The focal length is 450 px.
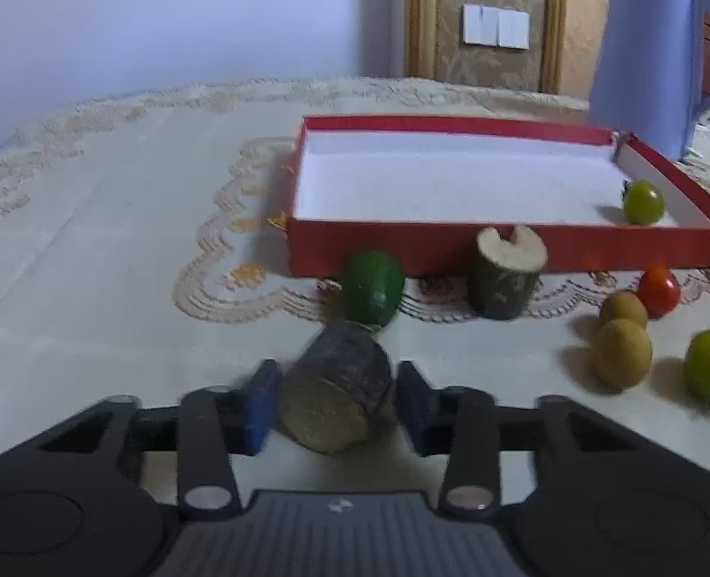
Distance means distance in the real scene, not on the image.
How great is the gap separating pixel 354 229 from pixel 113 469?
6.36 inches

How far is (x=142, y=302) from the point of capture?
0.208 metres

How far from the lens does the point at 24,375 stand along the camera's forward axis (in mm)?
161

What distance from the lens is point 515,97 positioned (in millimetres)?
609

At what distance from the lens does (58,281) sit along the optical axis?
220 mm

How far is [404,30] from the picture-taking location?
0.808m

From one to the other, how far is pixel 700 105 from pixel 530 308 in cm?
43.5

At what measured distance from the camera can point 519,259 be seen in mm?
189

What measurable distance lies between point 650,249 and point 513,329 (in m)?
0.115

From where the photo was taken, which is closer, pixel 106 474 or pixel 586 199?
pixel 106 474

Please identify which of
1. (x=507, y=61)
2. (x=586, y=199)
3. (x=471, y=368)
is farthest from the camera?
(x=507, y=61)

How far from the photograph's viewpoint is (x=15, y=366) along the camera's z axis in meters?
0.165

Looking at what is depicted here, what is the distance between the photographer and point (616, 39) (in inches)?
15.96

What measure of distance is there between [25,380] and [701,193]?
1.490 feet

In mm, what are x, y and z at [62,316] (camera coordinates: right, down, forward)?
(-152, 16, 196)

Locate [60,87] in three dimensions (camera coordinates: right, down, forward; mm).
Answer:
(-661, -443, 769)

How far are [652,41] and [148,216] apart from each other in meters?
0.543

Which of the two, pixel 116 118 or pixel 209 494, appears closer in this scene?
pixel 209 494

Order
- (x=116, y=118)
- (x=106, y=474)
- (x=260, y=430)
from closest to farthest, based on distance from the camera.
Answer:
(x=106, y=474), (x=260, y=430), (x=116, y=118)

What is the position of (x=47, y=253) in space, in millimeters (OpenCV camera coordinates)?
(-203, -21, 245)

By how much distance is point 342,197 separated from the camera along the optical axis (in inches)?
11.74

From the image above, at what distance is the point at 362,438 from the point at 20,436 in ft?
0.449

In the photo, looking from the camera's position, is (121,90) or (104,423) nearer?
(104,423)
